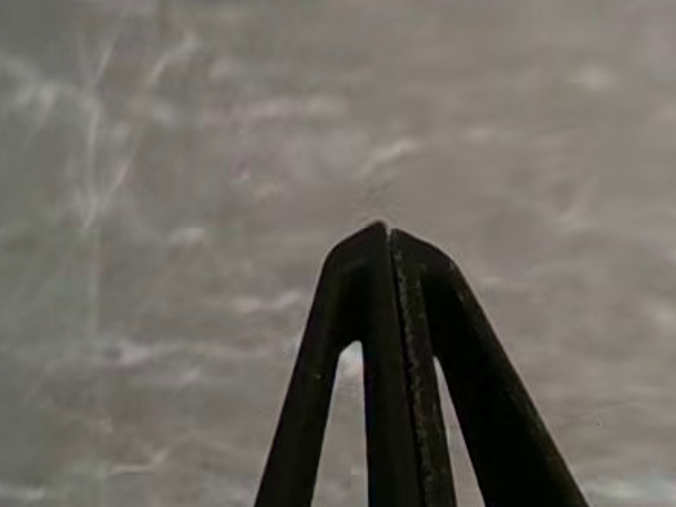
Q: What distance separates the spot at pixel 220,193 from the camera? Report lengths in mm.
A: About 291 mm
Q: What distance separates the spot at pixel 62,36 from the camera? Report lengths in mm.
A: About 309 mm
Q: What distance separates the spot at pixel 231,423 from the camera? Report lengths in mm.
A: About 269 mm
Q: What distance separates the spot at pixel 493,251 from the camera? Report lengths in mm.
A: About 283 mm
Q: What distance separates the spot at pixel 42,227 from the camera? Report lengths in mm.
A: About 290 mm
